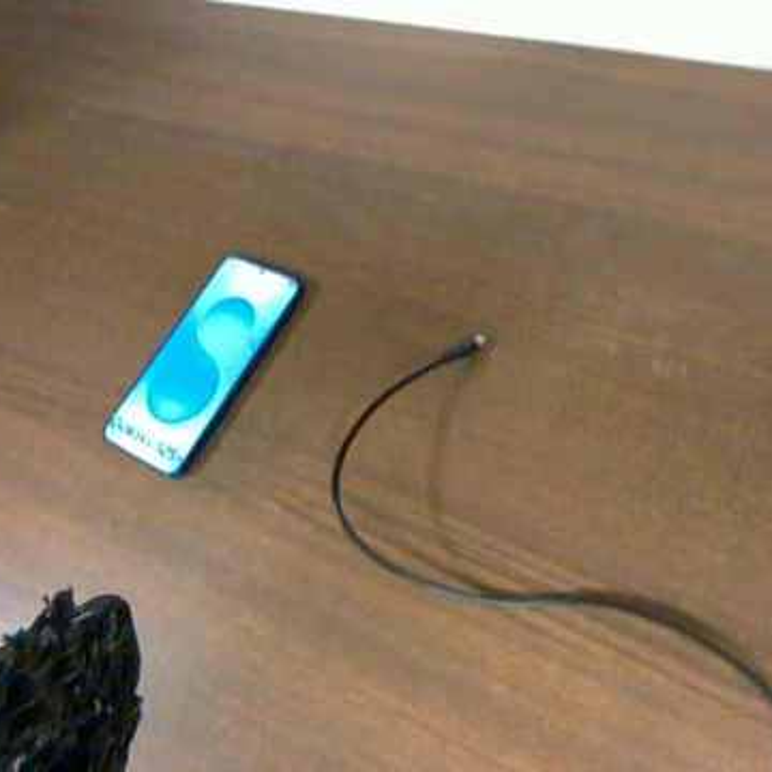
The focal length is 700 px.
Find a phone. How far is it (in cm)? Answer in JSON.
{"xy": [172, 408], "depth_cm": 46.9}
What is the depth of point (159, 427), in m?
0.465
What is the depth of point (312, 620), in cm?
39.7
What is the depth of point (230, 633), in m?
0.403
